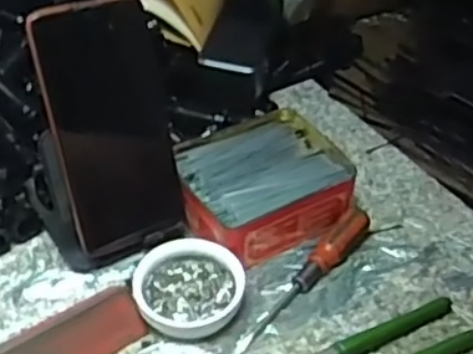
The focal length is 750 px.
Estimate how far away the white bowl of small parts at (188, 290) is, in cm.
51.1
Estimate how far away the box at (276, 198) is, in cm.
57.9
